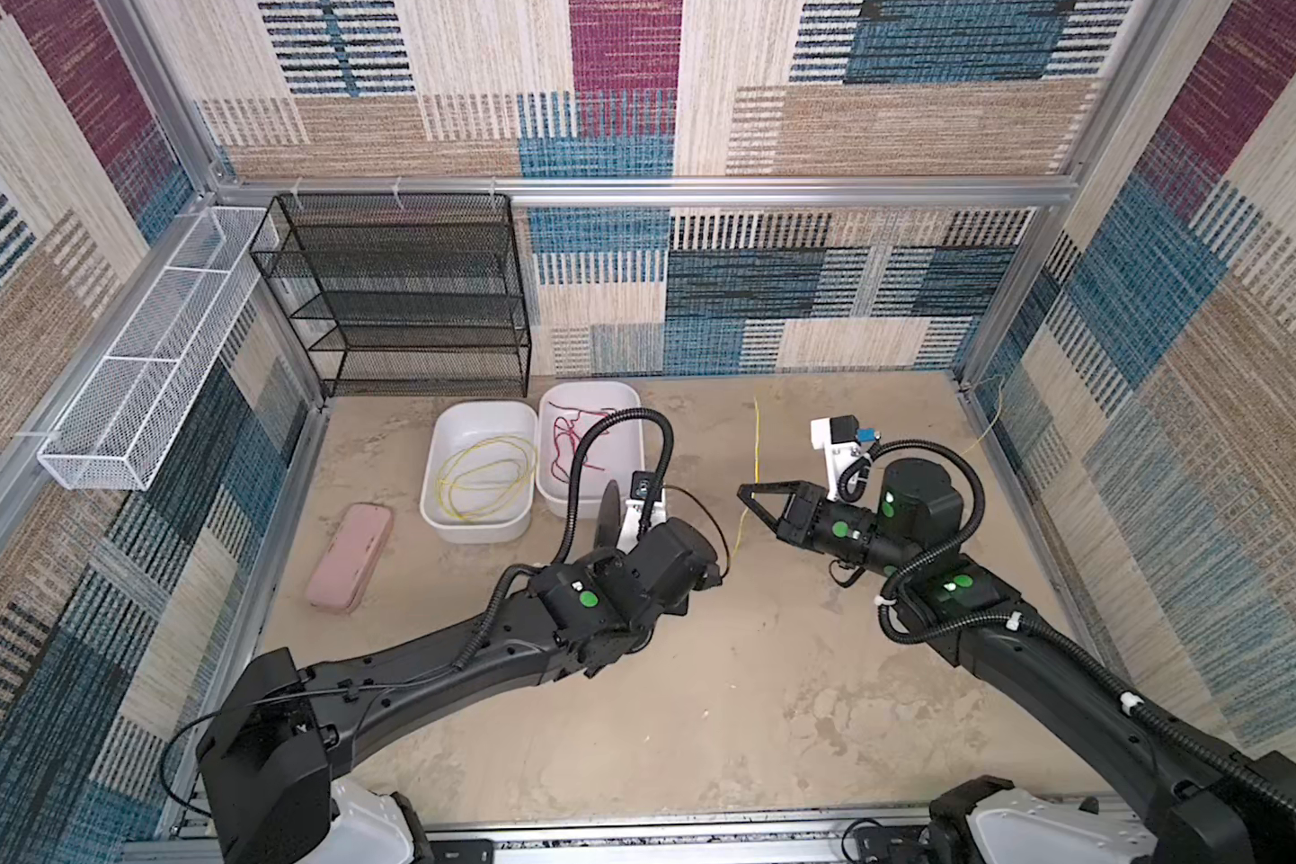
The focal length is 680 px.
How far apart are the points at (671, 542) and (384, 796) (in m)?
0.368
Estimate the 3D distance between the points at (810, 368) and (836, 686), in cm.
61.3
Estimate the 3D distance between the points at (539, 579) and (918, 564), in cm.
33.1
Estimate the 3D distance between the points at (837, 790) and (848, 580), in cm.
28.4
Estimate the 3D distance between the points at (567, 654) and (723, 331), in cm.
80.7
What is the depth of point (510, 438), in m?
1.080
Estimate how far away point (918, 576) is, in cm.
62.5
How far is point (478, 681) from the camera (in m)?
0.492
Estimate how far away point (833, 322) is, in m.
1.208
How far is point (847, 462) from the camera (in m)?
0.718
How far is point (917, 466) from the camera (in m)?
0.632
